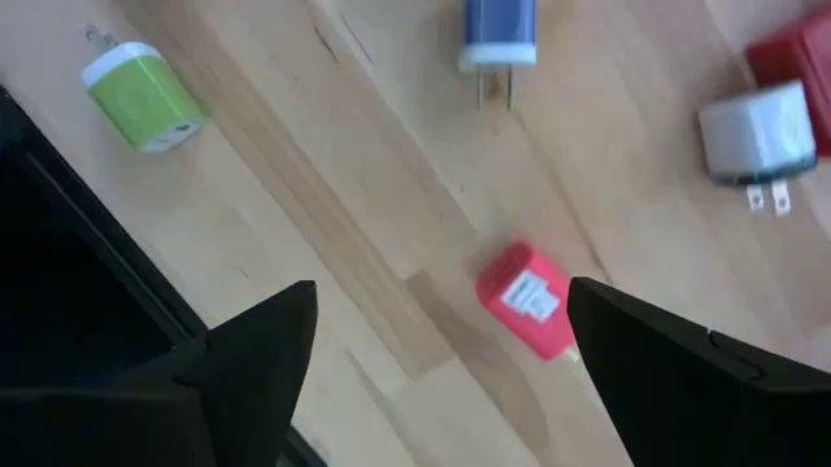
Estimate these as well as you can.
Cropping steadily from the right border, which object starts losing pixels first: the red-pink block at (x=527, y=299) or the green plug?

the red-pink block

Which vertical line of a 3x3 composition grid lies farther from the green plug: left or right?

right

